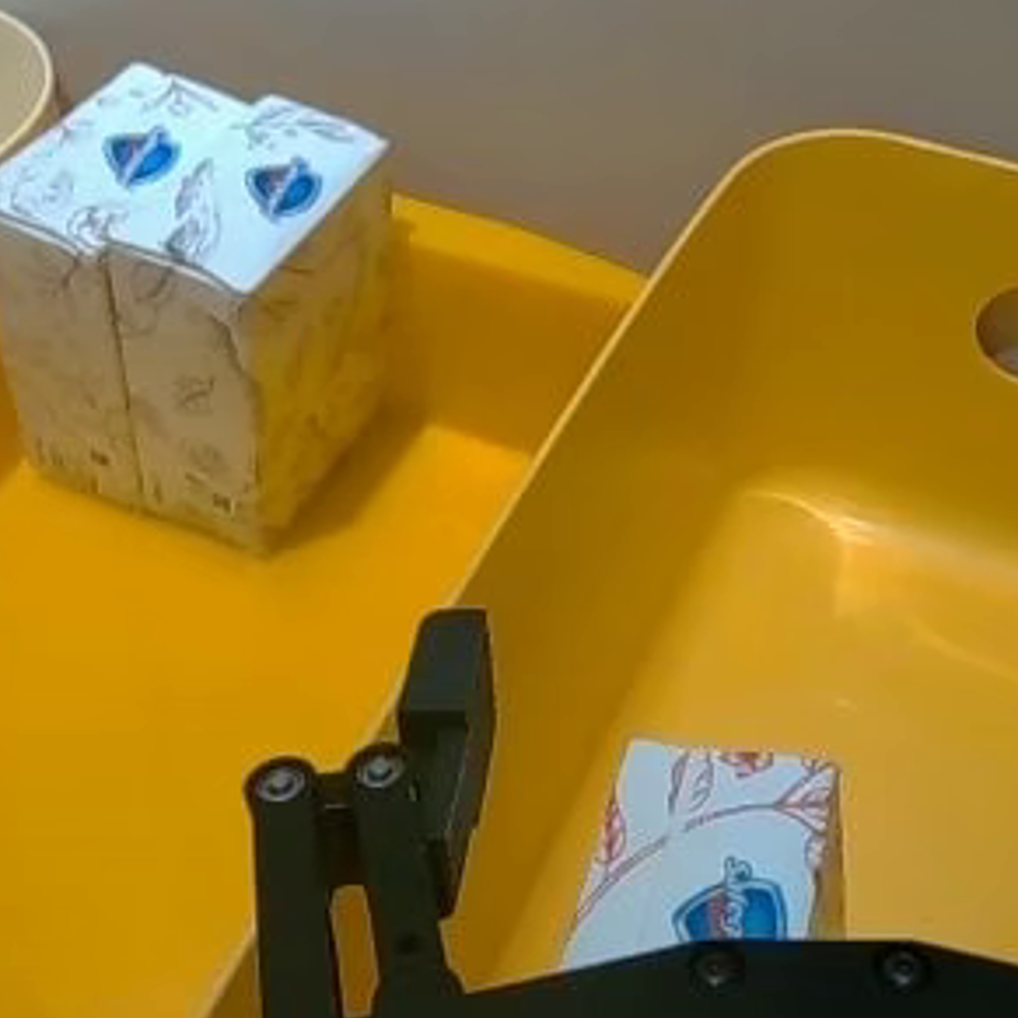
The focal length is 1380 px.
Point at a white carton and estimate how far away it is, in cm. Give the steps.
Position in the image: (725, 837)
Opposite edges: (592, 855), (841, 855)
Apparent size = 841 - 592 = 249 px
True size ~ 3.8 cm
Distance from the camera = focal length * true size / apparent size = 1380 * 3.8 / 249 = 21.1 cm
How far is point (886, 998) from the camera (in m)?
0.115
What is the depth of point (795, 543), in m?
0.374
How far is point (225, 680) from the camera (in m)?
0.334
